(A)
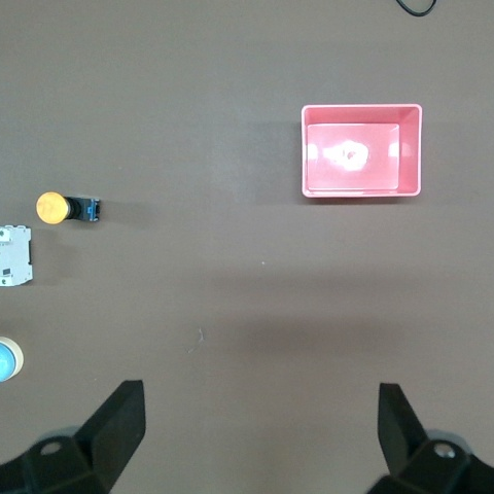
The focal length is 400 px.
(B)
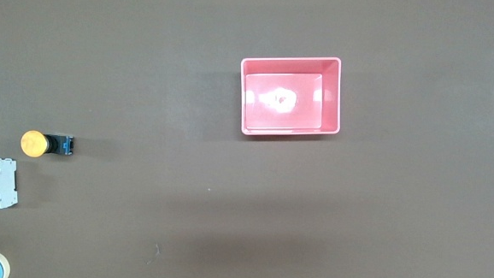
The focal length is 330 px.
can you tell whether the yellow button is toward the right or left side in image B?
Left.
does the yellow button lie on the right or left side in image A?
Left.
